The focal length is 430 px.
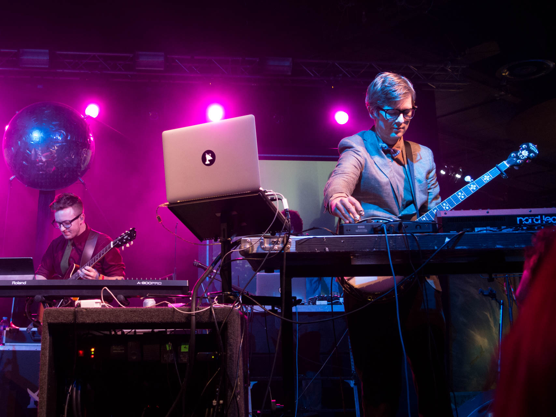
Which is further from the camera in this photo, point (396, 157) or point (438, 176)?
point (438, 176)

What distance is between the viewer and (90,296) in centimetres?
256

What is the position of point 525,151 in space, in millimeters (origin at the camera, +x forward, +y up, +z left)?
(3773, 489, -2123)

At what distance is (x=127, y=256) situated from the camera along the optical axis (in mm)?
6538

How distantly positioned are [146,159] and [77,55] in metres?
1.83

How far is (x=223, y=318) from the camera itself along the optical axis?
1694 mm

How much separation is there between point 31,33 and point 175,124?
231 cm

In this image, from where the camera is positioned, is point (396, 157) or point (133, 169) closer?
point (396, 157)

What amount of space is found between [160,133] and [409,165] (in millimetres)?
5185

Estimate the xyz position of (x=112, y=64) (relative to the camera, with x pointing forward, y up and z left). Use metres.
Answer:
(6.46, 2.17, 2.50)

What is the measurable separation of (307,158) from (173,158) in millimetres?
5265

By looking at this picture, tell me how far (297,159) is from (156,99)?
247 cm

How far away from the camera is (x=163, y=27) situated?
19.7 feet

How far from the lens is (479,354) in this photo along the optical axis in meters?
4.63

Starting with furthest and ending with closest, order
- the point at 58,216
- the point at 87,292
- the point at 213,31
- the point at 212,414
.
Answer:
1. the point at 213,31
2. the point at 58,216
3. the point at 87,292
4. the point at 212,414

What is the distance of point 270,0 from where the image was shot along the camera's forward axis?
576cm

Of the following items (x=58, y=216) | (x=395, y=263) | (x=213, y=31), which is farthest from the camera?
(x=213, y=31)

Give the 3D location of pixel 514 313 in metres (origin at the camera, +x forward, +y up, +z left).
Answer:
(4.58, -1.10, -2.46)

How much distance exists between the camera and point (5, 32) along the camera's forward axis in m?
5.91

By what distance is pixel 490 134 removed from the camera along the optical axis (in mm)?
9360

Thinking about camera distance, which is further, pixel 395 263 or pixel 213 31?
pixel 213 31

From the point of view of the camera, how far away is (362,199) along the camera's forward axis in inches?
97.7

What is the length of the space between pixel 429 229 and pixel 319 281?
13.3ft
